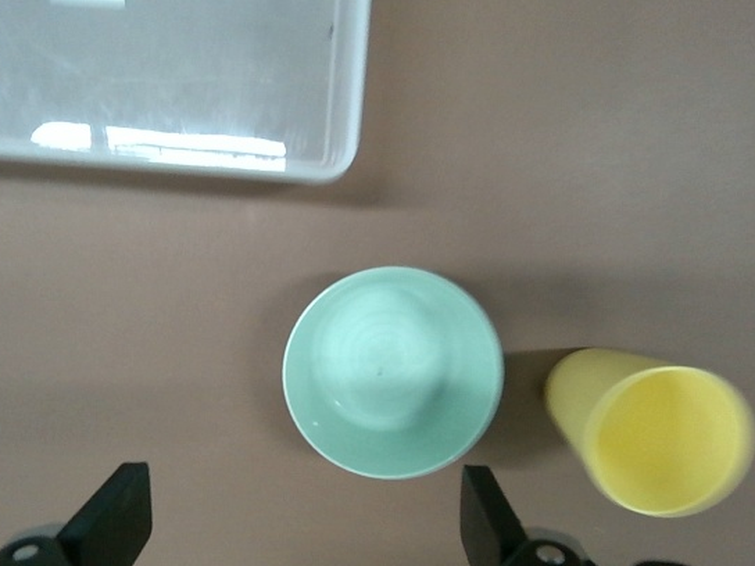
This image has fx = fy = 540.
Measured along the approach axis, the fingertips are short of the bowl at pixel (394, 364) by 172 millimetres.
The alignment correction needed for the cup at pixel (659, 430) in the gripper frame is 192 millimetres to the right and 27 millimetres down.
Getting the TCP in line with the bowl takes 45 millimetres to the right and 4 millimetres up.
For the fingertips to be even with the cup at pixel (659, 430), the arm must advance 137 millimetres.
